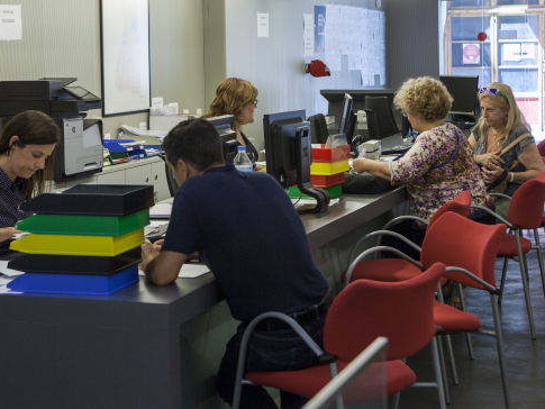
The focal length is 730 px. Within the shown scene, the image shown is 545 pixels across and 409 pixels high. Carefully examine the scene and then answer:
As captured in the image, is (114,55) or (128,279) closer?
(128,279)

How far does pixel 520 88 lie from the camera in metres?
10.9

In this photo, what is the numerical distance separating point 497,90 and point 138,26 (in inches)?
110

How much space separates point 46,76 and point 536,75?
833 cm

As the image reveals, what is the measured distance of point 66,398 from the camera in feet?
6.56

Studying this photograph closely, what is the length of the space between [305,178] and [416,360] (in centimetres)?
117

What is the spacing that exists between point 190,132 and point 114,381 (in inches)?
30.3

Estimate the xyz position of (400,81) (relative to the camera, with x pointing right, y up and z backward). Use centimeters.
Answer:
(190, 182, -1082)

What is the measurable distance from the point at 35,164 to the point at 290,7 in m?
5.74

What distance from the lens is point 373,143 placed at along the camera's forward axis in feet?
14.2

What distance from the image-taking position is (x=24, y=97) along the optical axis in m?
4.04

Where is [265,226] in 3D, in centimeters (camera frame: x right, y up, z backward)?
(-2, -6, -210)

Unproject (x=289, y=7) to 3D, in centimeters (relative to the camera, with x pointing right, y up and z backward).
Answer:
(18, 216, -795)

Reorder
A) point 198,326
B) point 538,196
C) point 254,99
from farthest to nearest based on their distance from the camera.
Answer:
point 254,99
point 538,196
point 198,326

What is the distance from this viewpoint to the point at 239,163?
371 centimetres

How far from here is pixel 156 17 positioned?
19.7 feet

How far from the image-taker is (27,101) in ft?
13.3

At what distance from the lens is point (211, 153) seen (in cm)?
221

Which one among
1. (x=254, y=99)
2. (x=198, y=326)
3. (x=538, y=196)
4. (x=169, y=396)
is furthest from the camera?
(x=254, y=99)

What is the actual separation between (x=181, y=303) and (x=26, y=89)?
8.33ft

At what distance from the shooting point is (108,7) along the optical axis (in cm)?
529

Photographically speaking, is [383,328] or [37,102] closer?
[383,328]

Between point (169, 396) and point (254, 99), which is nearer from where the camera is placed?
point (169, 396)
